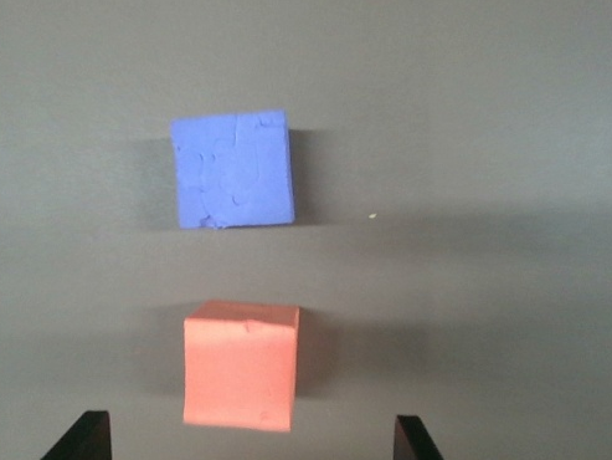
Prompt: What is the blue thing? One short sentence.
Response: It is a cube-shaped block.

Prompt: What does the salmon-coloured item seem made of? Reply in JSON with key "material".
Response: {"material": "foam"}

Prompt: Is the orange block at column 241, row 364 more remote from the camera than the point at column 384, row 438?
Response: no

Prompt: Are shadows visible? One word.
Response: Yes

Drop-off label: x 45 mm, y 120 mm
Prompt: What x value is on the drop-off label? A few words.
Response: 45 mm

